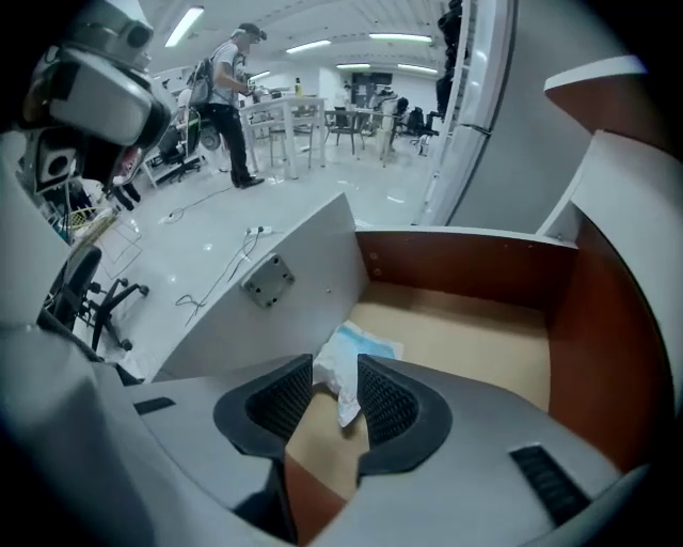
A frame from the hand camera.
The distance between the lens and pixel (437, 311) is 191 mm.
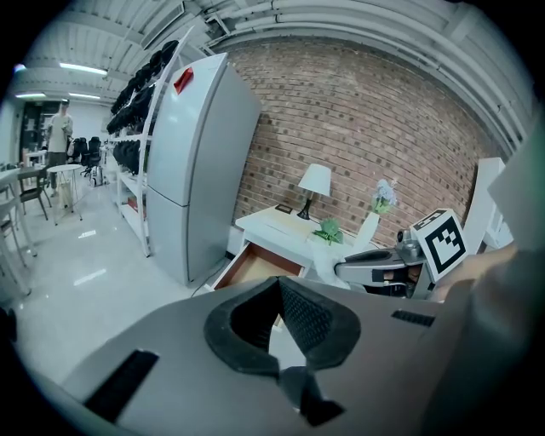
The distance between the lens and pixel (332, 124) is 810 mm.
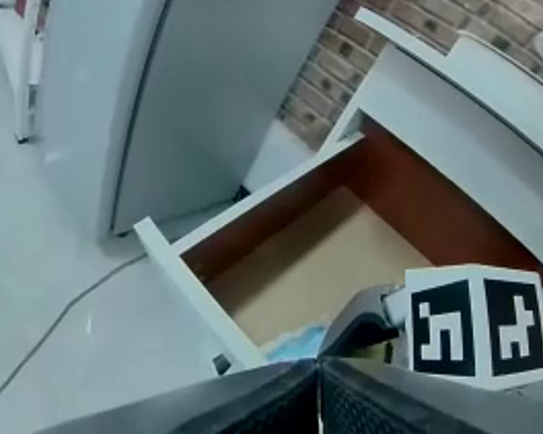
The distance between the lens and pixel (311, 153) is 1003 mm.
